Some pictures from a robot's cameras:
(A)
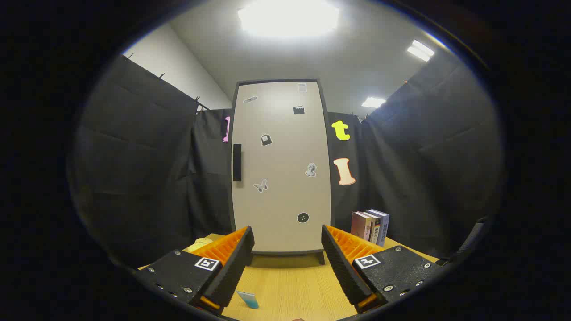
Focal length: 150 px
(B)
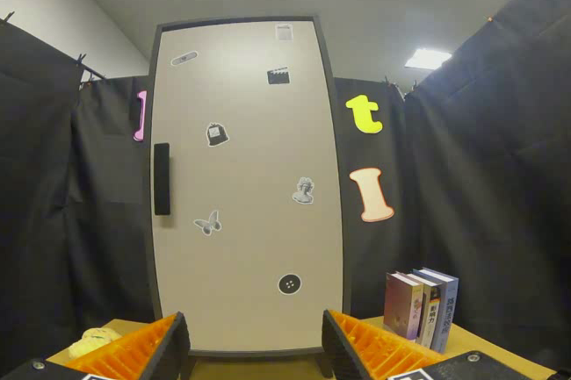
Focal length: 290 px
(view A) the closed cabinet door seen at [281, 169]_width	0.33m
